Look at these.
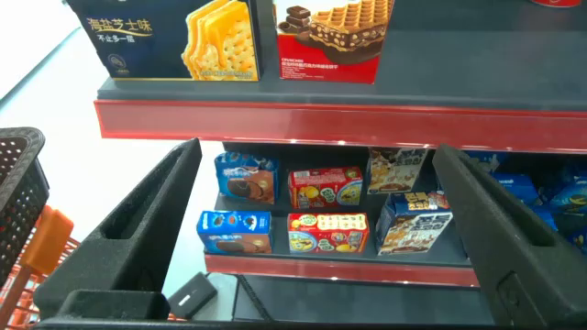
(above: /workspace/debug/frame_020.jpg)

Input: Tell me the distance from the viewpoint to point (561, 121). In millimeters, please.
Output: 273
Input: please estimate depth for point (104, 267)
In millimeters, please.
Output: 71
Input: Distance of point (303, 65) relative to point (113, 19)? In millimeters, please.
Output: 173
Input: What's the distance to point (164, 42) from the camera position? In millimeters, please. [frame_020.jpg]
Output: 277
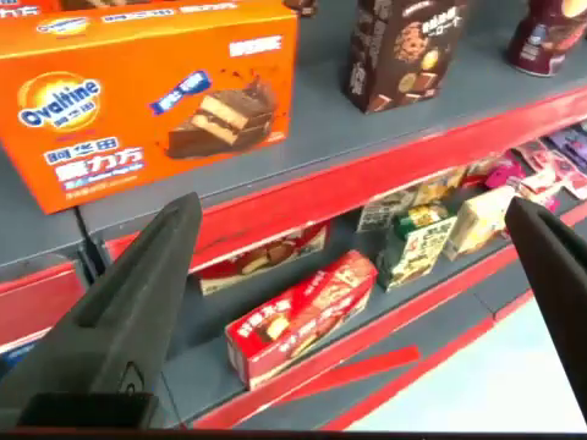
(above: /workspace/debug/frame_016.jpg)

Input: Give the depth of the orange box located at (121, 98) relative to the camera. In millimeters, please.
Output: 228
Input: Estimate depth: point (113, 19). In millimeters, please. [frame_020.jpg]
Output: 263
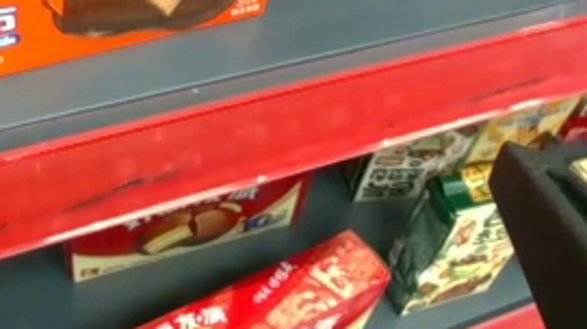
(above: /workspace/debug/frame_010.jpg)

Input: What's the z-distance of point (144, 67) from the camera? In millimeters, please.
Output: 270
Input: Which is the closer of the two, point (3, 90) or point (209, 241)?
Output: point (3, 90)
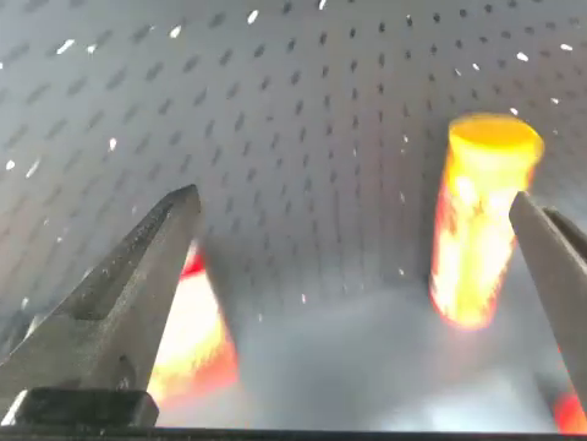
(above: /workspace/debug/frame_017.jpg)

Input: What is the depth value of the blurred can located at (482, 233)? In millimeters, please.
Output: 349
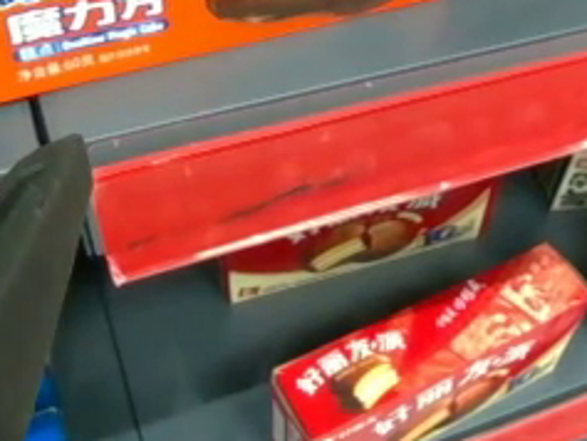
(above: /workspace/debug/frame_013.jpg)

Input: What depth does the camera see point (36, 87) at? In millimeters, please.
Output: 258
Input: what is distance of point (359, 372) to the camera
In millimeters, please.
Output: 522
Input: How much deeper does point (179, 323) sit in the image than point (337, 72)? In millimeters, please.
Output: 387
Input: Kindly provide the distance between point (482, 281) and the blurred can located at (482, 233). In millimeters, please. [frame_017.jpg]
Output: 62
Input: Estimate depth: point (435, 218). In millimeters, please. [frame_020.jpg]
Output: 479
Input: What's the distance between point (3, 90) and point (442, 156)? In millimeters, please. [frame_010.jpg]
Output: 547
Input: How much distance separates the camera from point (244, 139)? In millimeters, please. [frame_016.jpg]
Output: 290
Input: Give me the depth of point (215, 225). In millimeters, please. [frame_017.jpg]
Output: 382
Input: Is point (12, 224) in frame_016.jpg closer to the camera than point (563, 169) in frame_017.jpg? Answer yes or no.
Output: yes
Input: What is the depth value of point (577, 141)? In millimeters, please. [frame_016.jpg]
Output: 864
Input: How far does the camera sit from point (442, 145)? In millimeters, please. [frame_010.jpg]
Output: 723
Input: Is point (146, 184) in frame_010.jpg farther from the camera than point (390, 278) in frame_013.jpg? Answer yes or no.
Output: no
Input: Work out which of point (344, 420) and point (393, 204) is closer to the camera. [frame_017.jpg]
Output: point (344, 420)
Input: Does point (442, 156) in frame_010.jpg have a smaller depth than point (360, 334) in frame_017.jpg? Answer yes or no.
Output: no
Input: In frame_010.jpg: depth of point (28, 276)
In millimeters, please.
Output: 625
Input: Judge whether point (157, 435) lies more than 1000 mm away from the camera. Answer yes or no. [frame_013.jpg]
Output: no
